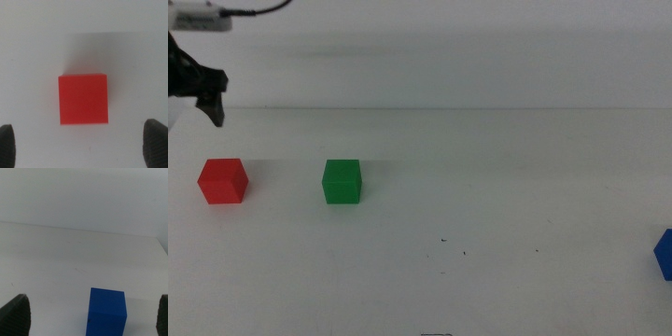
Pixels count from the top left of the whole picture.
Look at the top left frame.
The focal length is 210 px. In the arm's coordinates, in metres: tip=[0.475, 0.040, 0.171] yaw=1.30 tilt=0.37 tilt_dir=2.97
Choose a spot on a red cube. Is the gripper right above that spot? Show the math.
Red cube: at (83, 99)
Going straight down, the gripper lands at: (83, 112)
Error right in the picture ≈ 0.000 m
Error up in the picture ≈ 0.014 m
Picture right, in the arm's axes = (cos(yaw), sin(yaw)) = (cos(1.30), sin(1.30)) = (0.267, 0.964)
Picture up, in the arm's axes = (-sin(yaw), cos(yaw)) = (-0.964, 0.267)
Move = error right × picture right + error up × picture up = 0.000 × (0.267, 0.964) + 0.014 × (-0.964, 0.267) = (-0.013, 0.004) m
Target = tip + move = (0.475, 0.040) + (-0.013, 0.004) = (0.462, 0.044) m
Length of the move = √((-0.013)² + 0.004²) = 0.014 m
Lined up (within 0.02 m)? 0.014 < 0.02, so yes
